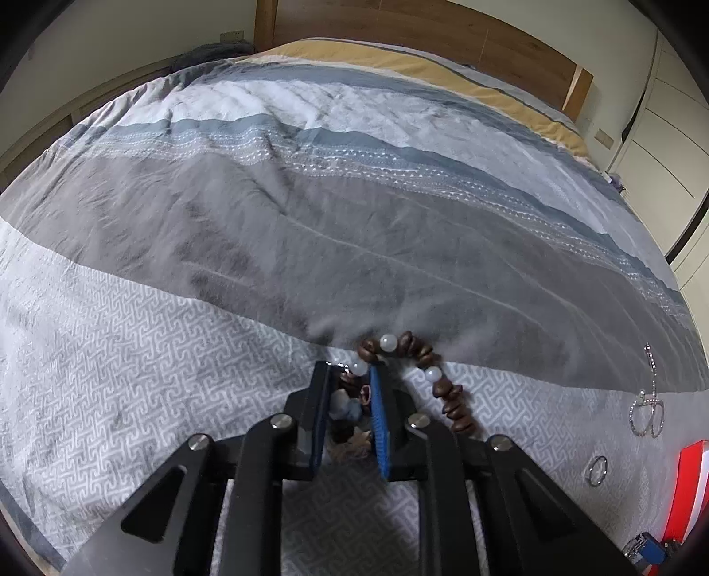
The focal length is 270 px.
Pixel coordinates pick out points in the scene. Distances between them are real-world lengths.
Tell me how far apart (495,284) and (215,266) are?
0.535 ft

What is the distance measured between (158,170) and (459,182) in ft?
0.958

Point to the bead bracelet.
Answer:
(442, 387)

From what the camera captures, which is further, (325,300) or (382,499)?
(325,300)

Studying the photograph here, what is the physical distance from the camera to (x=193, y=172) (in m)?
0.188

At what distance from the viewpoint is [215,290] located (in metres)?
0.122

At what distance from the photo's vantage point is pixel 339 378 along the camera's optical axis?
0.346ft

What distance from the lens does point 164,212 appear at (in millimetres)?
154

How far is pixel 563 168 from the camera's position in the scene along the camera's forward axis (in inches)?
17.22

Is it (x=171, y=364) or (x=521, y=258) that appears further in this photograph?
(x=521, y=258)

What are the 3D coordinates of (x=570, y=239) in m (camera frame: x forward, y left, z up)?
(0.227, -0.247, 0.067)

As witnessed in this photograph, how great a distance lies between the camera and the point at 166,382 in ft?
0.298

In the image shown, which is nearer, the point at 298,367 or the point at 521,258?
the point at 298,367

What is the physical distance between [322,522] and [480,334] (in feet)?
0.363

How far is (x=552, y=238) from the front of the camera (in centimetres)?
21.4

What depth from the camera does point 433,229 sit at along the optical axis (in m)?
0.174

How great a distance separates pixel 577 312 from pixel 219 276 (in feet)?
0.793

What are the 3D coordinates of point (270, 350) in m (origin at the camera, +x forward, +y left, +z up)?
(0.109, 0.033, -0.022)
